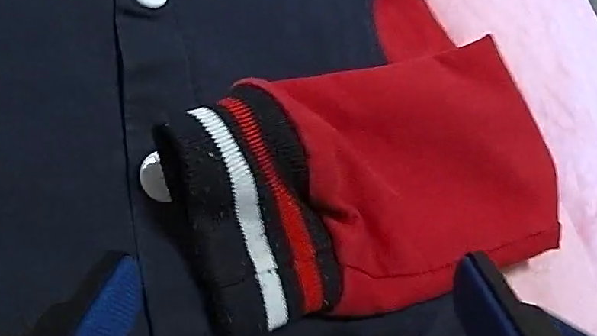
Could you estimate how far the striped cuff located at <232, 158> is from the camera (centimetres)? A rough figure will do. Approx. 13cm.
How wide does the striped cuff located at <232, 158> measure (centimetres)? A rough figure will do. Approx. 4cm.
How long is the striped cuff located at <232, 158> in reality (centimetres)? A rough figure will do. Approx. 7cm.
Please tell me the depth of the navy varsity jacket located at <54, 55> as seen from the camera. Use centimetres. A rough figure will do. Approx. 13cm.
